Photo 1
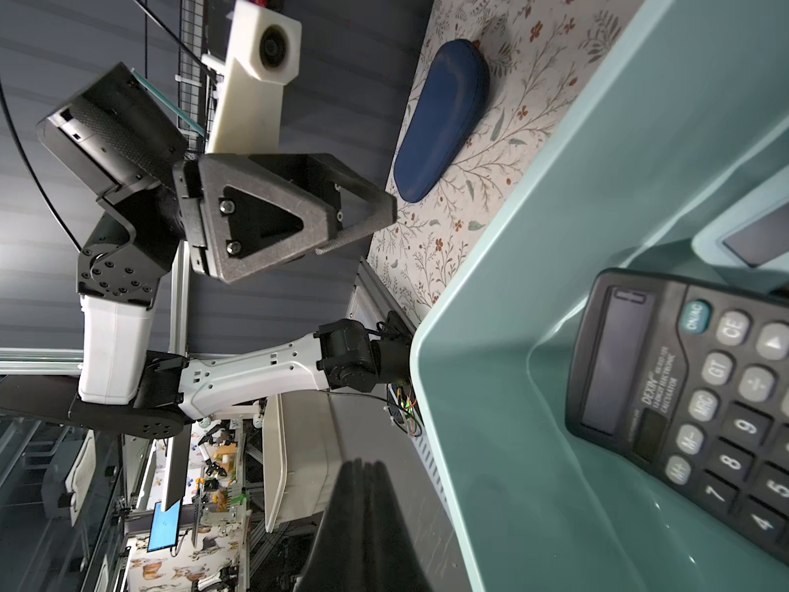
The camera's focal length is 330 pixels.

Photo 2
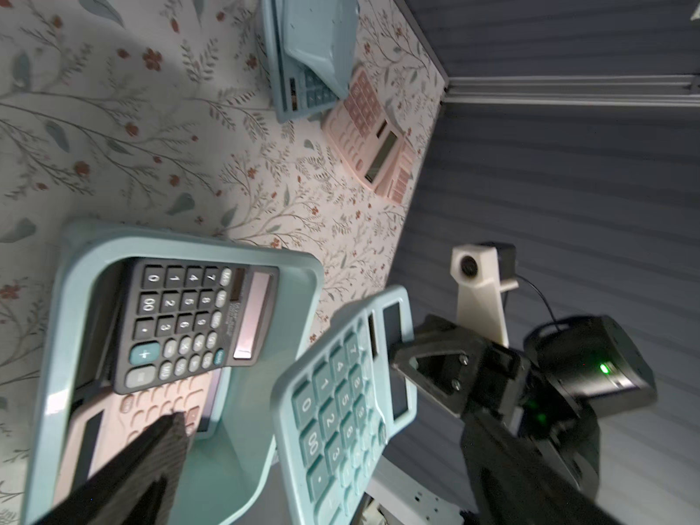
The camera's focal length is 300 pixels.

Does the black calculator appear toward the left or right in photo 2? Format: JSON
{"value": "left"}
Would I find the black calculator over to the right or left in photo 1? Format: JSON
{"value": "right"}
